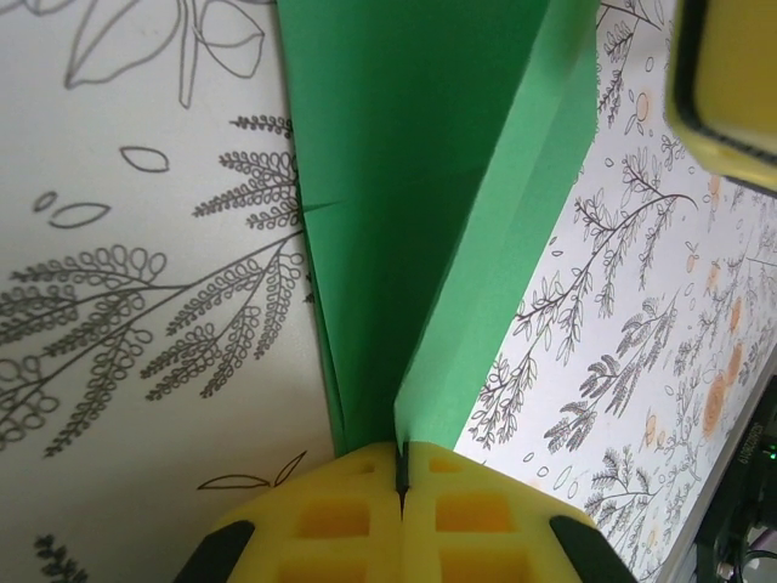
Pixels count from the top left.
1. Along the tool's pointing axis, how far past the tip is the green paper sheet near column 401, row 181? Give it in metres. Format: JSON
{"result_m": 0.013}
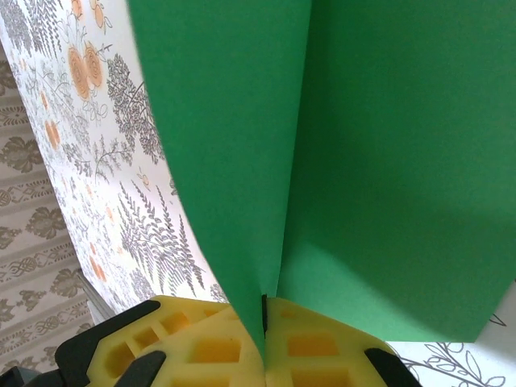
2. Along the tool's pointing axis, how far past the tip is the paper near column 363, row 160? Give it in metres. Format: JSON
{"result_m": 0.013}
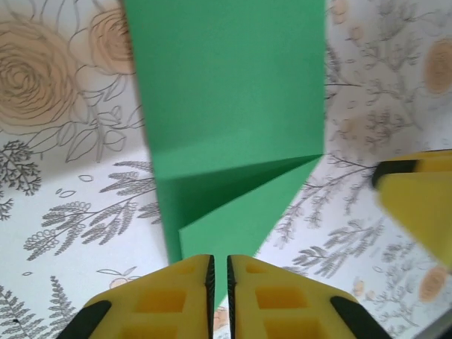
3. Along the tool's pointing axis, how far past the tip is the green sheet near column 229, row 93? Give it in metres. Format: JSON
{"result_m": 0.077}
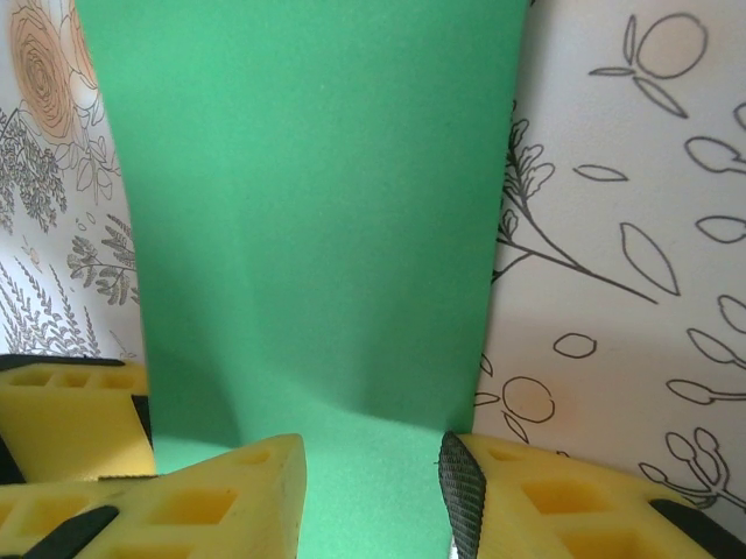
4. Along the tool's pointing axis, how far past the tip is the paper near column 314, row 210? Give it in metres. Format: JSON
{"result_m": 0.017}
